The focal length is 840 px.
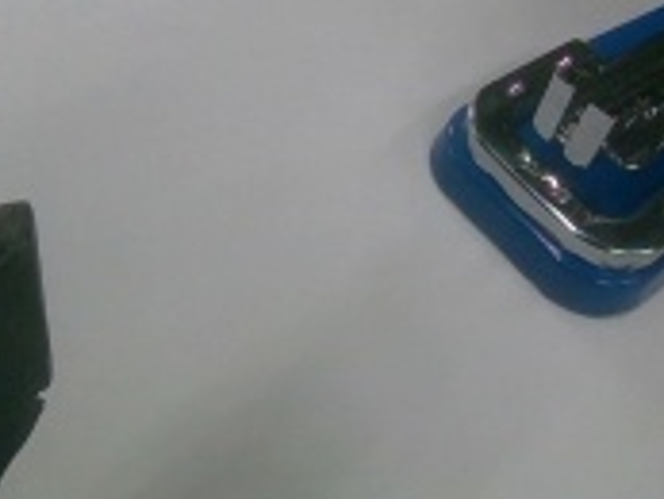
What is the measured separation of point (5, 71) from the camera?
0.638 ft

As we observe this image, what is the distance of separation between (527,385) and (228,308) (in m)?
0.06

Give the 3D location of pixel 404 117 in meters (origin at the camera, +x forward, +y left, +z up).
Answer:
(0.202, -0.018, 0.032)

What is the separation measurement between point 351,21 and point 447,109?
0.125 ft

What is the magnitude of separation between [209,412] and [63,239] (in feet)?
0.16

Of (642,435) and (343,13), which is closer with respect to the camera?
(642,435)

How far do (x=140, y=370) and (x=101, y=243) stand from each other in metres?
0.03

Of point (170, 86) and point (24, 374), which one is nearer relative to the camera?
point (24, 374)

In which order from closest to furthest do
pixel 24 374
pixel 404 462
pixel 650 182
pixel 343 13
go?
pixel 24 374 → pixel 404 462 → pixel 650 182 → pixel 343 13

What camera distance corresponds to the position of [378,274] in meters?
0.18

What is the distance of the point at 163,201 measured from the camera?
0.589 feet

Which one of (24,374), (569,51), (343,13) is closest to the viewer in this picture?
(24,374)

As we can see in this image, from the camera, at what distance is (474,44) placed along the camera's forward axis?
22.0 centimetres

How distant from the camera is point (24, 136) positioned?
0.605ft

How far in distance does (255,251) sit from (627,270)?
0.253ft

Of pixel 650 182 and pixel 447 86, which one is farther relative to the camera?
pixel 447 86

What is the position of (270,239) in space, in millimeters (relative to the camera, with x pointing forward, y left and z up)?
(178, 13, 2)

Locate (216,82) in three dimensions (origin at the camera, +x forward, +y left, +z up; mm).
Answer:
(201, 28, 41)

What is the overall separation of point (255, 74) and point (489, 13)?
0.07m

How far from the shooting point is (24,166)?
0.591 feet

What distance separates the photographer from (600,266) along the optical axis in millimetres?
171

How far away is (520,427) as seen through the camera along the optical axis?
161 mm

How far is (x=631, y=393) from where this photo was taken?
0.17m
